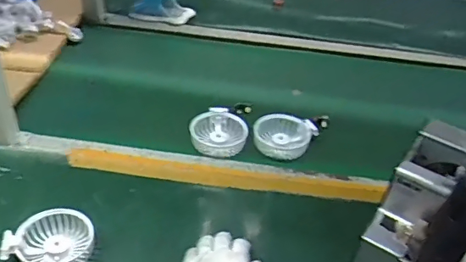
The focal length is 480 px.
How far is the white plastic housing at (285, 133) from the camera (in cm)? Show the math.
Edge pixels: (253, 133), (319, 133)
True span ~ 10.8 cm
Span in the image = 319 - 253 = 66 px
Depth = focal length * true span / span in the image = 480 * 10.8 / 66 = 78.5 cm
